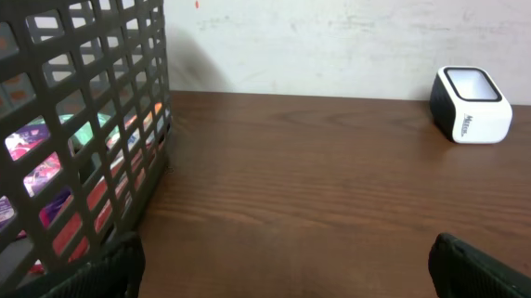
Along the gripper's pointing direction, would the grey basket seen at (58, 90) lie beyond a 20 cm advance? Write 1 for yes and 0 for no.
0
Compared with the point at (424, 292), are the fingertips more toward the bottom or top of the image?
top
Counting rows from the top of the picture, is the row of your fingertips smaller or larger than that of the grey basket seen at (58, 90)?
larger
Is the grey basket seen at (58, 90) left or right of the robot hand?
left
